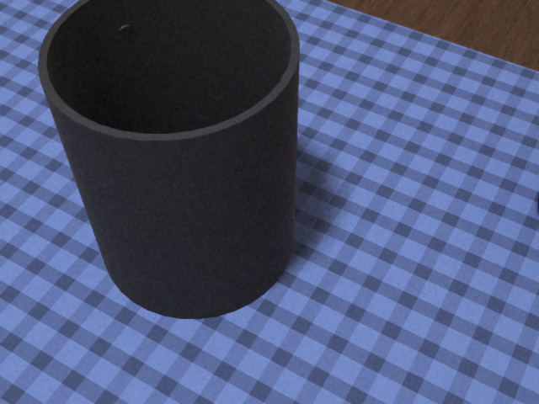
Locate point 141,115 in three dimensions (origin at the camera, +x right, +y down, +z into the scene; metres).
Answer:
(-0.059, -0.040, 0.321)

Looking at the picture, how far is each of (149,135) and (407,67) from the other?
230 mm

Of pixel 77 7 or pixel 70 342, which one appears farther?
pixel 70 342

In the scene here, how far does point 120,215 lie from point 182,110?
0.09m

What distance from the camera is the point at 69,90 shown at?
269 millimetres

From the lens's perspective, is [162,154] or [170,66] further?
[170,66]

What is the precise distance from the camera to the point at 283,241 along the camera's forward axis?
30.1cm

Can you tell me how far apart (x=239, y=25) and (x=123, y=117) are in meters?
0.07

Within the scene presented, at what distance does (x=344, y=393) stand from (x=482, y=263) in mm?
92

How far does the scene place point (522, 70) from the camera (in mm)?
405

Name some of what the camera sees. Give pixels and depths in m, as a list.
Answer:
- mug (186,188): 0.236 m

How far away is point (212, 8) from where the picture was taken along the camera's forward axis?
0.28 metres

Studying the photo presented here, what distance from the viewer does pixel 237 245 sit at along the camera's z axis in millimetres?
271

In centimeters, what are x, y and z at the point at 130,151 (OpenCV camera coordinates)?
(-4.4, -1.6, 22.2)

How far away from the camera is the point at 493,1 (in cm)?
193.1

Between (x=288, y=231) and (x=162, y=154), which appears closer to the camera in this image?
(x=162, y=154)

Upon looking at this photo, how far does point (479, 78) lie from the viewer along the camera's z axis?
401mm

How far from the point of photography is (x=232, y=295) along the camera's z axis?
0.30 meters
